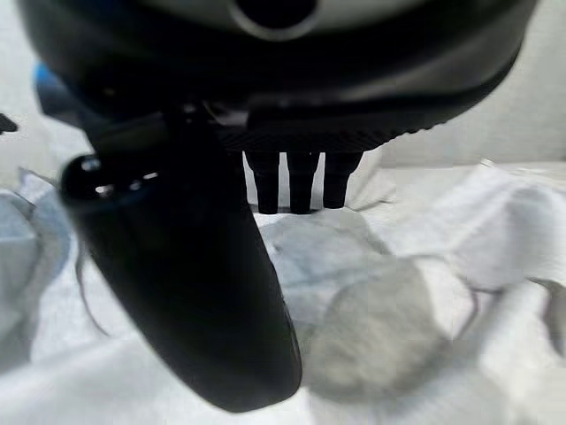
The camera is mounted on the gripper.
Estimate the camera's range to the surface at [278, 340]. 89 millimeters.
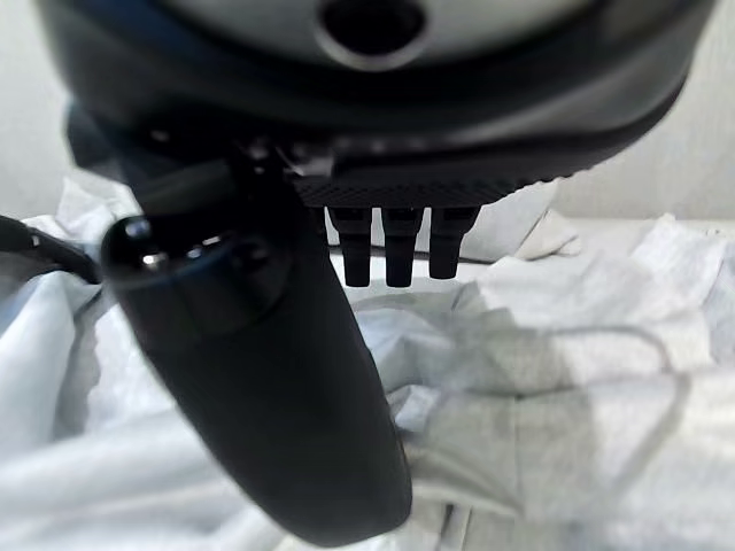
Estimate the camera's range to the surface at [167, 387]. 62 millimeters.
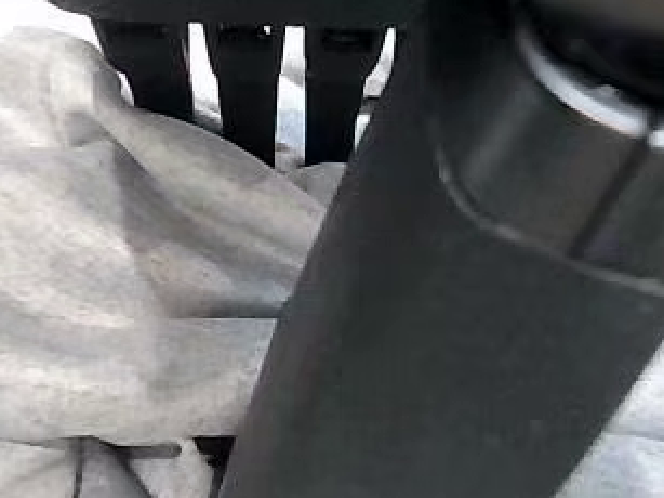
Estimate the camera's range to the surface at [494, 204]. 52 millimeters.
